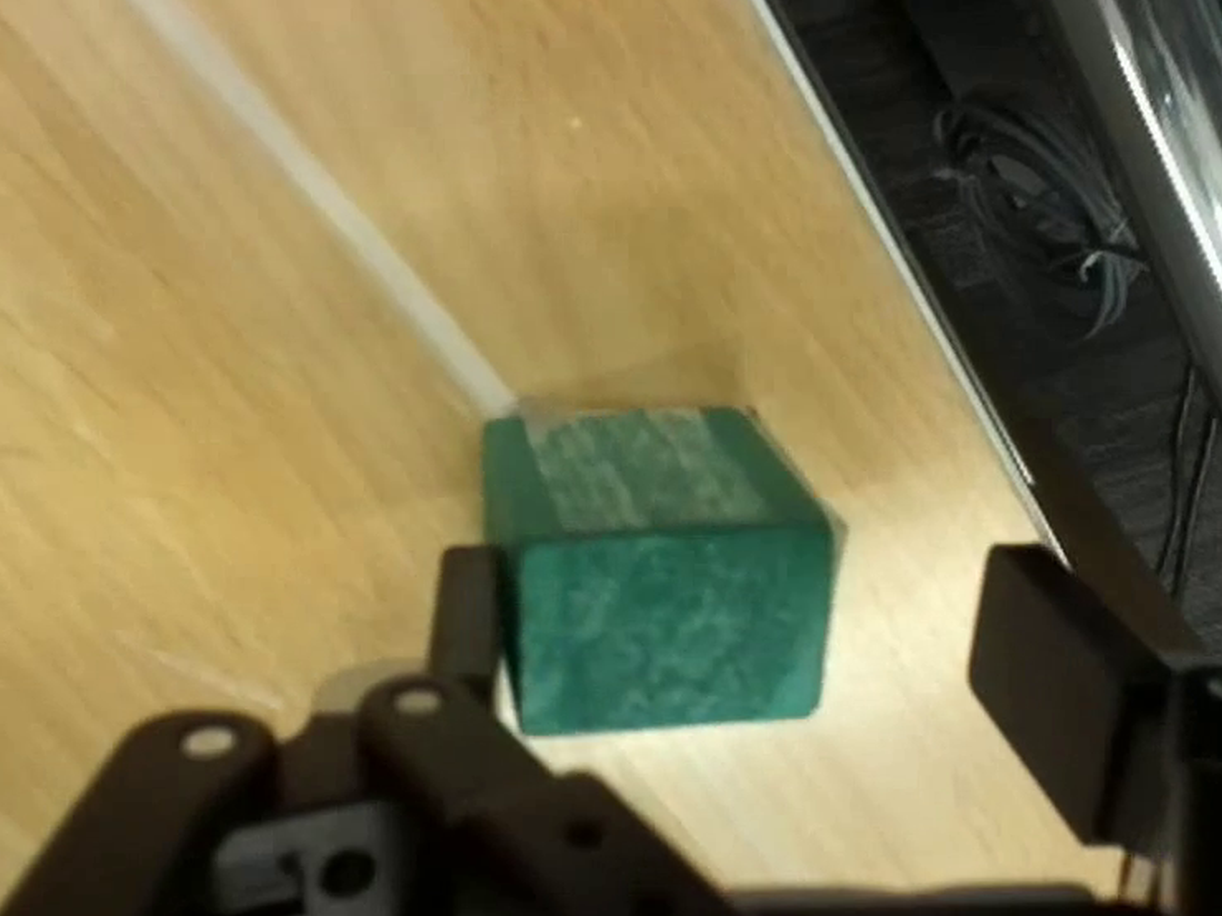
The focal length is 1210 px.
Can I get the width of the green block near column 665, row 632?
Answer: The green block near column 665, row 632: about 4.0 cm.
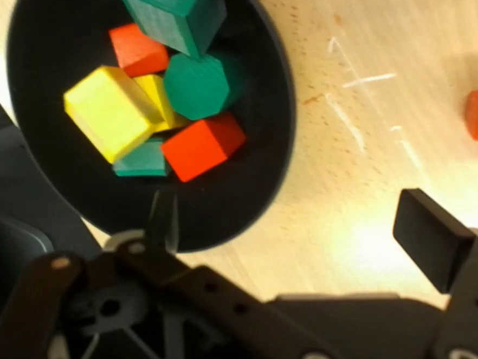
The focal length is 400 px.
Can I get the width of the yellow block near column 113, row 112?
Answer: The yellow block near column 113, row 112: about 4.1 cm.
